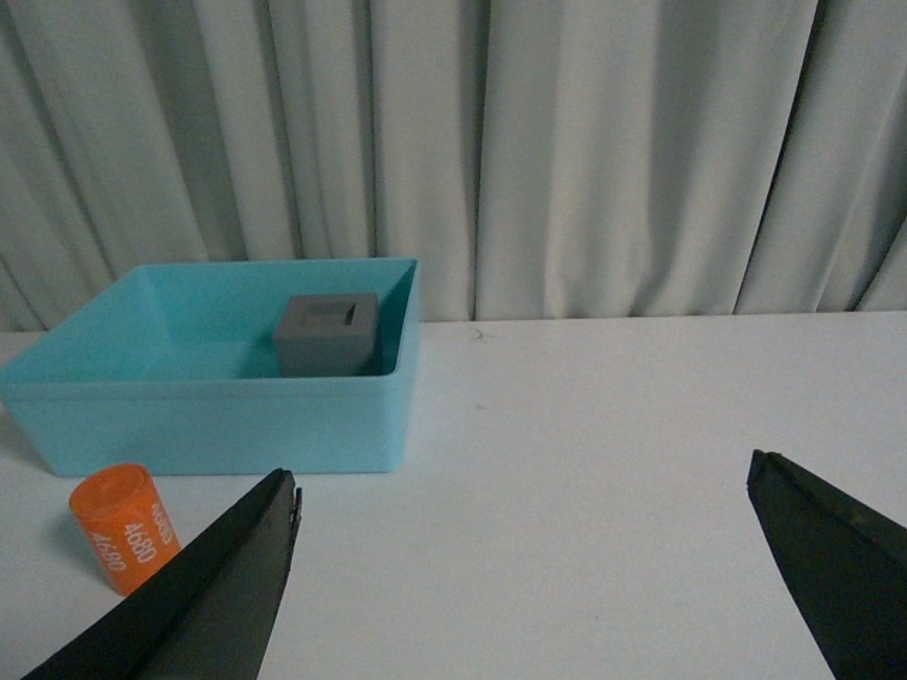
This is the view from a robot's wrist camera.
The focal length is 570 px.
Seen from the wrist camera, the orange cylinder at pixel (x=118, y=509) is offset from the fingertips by 21.3 centimeters left.
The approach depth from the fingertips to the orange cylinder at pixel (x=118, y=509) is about 16.9 centimeters.
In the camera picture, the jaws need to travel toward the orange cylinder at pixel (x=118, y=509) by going down.
